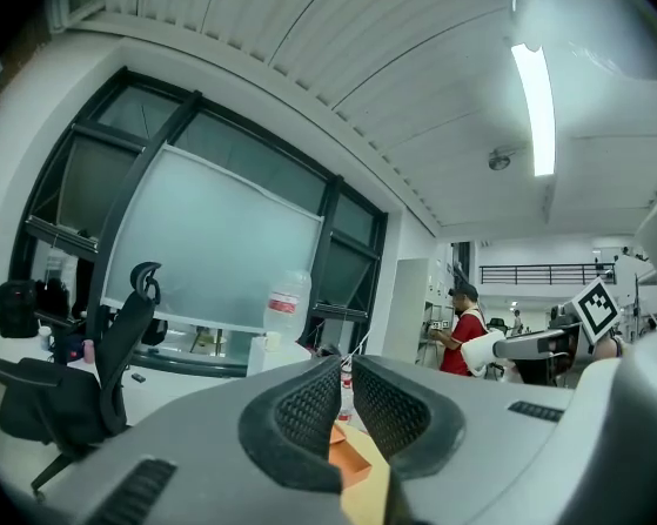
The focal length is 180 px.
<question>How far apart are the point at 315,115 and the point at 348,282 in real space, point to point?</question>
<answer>1.87 m.</answer>
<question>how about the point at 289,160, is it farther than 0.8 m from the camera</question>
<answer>Yes.</answer>
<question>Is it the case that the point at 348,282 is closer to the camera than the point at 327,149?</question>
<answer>No.</answer>
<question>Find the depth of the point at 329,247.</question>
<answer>1.93 m.</answer>
